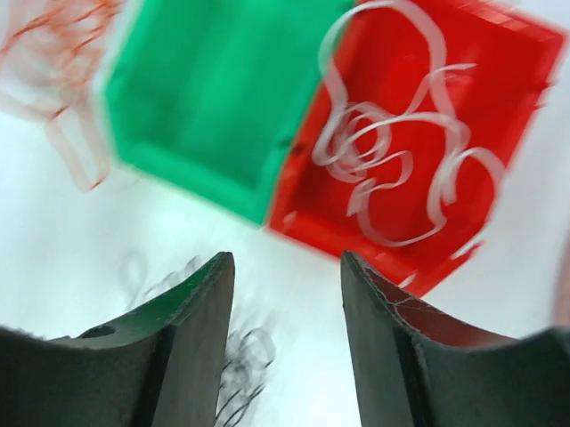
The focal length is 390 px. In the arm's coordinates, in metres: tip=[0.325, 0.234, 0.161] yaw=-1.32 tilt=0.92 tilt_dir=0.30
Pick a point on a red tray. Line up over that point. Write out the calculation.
Red tray: pixel (497, 39)
Going straight down, the gripper lands at: (297, 243)
Offset right in the image: about 0.122 m
Offset up in the image: about 0.124 m
Image right, in the arm's axes = (cos(yaw), sin(yaw)) = (cos(-1.32), sin(-1.32)) = (0.248, -0.969)
Image up, in the arm's axes = (-sin(yaw), cos(yaw)) = (0.969, 0.248)
Move = offset right * image right + offset up * image up = 0.122 * (0.248, -0.969) + 0.124 * (0.969, 0.248) = (0.150, -0.087) m
New position = tip + move = (0.325, 0.234) + (0.150, -0.087) = (0.475, 0.147) m
Distance to move = sqrt(0.150^2 + (-0.087)^2) = 0.173 m
Lined up already (within 0.02 m)? 0.173 >= 0.02, so no
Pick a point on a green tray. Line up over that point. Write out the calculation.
Green tray: pixel (214, 82)
Going straight down, the gripper lands at: (297, 243)
Offset right in the image: about -0.069 m
Offset up in the image: about 0.127 m
Image right, in the arm's axes = (cos(yaw), sin(yaw)) = (cos(-1.32), sin(-1.32)) = (0.248, -0.969)
Image up, in the arm's axes = (-sin(yaw), cos(yaw)) = (0.969, 0.248)
Move = offset right * image right + offset up * image up = -0.069 * (0.248, -0.969) + 0.127 * (0.969, 0.248) = (0.106, 0.098) m
New position = tip + move = (0.325, 0.234) + (0.106, 0.098) = (0.431, 0.332) m
Distance to move = sqrt(0.106^2 + 0.098^2) = 0.144 m
Lined up already (within 0.02 m)? 0.144 >= 0.02, so no
